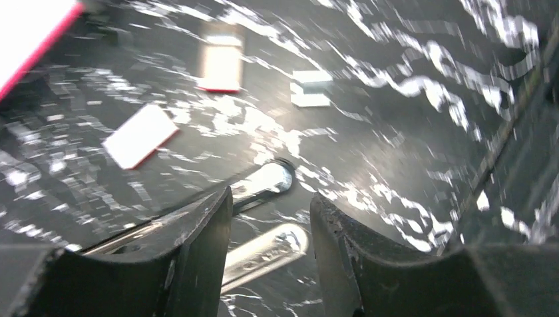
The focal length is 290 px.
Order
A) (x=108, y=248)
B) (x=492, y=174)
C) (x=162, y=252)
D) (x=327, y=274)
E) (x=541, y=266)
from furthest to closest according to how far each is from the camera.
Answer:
(x=492, y=174) → (x=108, y=248) → (x=327, y=274) → (x=162, y=252) → (x=541, y=266)

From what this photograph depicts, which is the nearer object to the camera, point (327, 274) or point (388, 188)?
point (327, 274)

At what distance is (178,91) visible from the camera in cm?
32.1

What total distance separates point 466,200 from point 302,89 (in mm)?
210

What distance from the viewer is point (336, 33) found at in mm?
323

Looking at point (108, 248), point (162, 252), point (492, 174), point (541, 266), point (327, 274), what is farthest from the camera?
point (492, 174)

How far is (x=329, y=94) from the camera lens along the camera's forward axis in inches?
12.46

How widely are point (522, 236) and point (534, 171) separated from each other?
0.227ft

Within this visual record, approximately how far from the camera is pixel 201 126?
31.7 cm

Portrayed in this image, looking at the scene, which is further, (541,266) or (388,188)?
(388,188)

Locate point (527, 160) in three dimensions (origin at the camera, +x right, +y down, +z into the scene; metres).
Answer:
(0.263, 0.002, 0.307)

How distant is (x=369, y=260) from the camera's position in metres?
0.062

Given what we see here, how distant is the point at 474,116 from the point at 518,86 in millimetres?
58

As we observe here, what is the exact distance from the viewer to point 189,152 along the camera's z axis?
315 millimetres

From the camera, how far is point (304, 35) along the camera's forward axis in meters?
0.323

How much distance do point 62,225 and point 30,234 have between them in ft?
0.125

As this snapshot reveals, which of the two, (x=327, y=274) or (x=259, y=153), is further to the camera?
(x=259, y=153)

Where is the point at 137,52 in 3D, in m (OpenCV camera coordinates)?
(-0.163, -0.121, 0.326)

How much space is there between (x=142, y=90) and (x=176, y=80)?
4.1cm

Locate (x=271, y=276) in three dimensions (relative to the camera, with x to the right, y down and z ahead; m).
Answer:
(-0.008, 0.125, 0.302)

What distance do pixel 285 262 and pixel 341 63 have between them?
0.224m

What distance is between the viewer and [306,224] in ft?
1.005

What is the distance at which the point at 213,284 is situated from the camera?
0.357 feet
